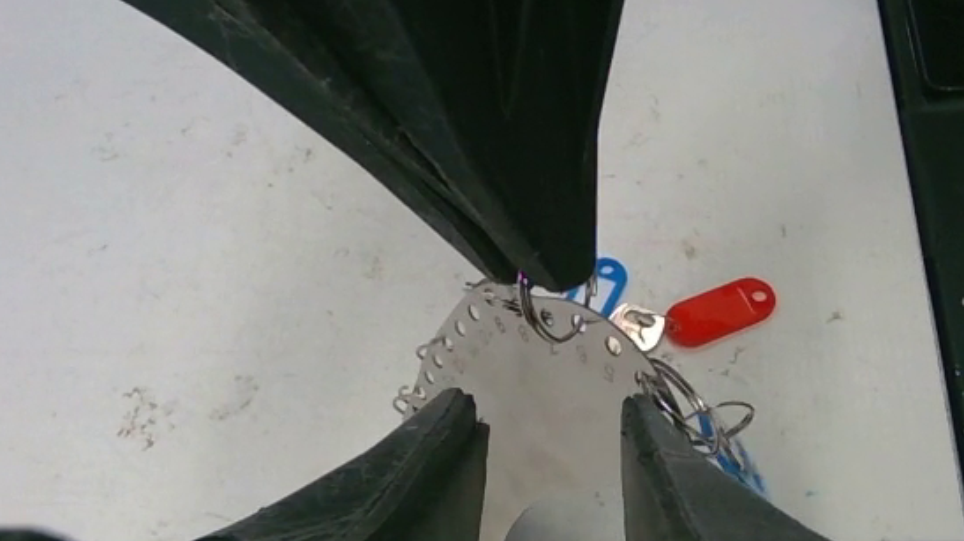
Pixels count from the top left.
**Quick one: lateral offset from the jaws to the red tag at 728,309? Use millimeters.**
My estimate is 69 millimeters to the right.

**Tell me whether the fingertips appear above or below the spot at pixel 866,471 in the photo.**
The fingertips appear above the spot at pixel 866,471 in the photo.

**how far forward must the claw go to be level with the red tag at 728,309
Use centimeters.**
12.5 centimeters along the approach axis.

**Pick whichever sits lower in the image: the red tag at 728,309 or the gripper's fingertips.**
In the image, the gripper's fingertips appear lower than the red tag at 728,309.

